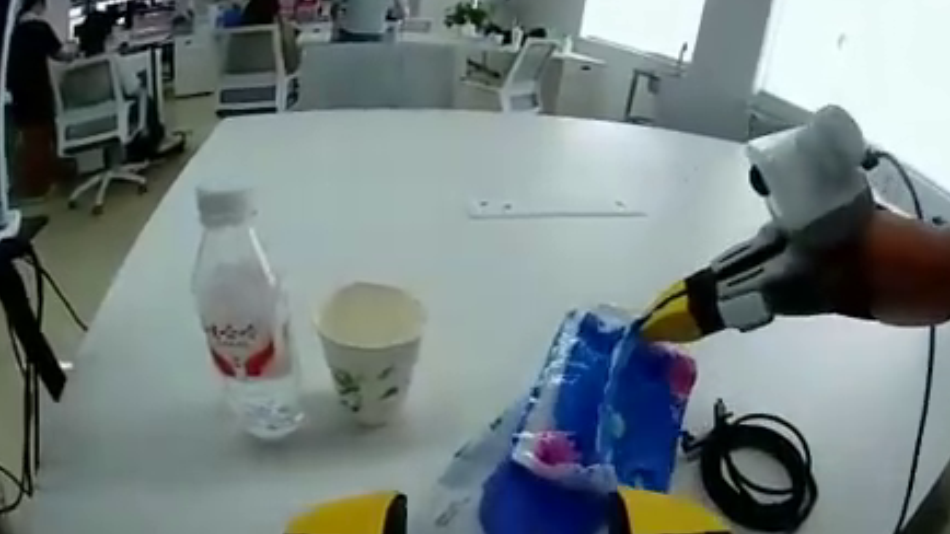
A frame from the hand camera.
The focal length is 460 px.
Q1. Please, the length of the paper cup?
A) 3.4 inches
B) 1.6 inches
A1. A)

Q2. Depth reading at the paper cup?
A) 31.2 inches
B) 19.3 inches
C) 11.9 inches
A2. C)

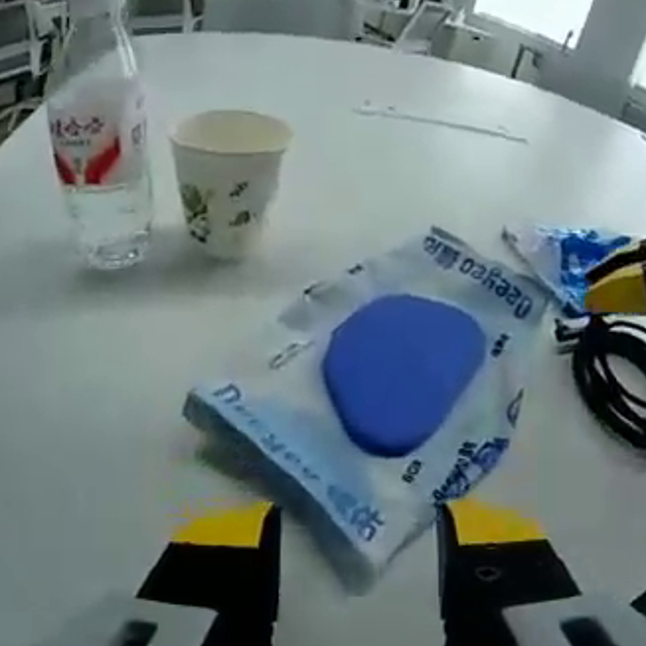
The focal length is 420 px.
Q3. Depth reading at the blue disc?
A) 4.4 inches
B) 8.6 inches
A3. B)

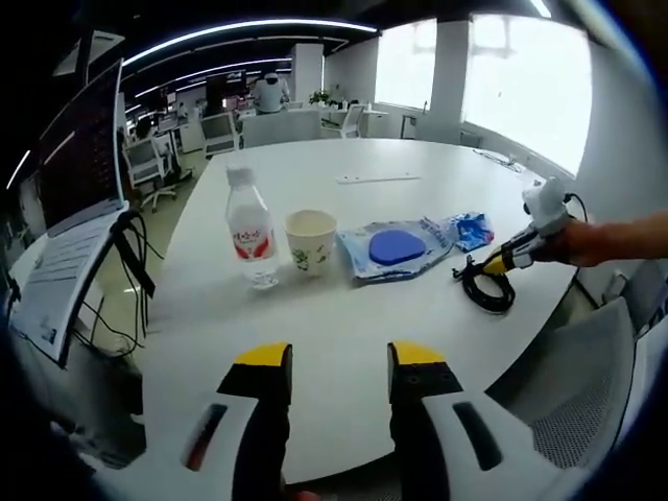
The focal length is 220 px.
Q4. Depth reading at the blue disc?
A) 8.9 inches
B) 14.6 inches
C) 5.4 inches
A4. B)

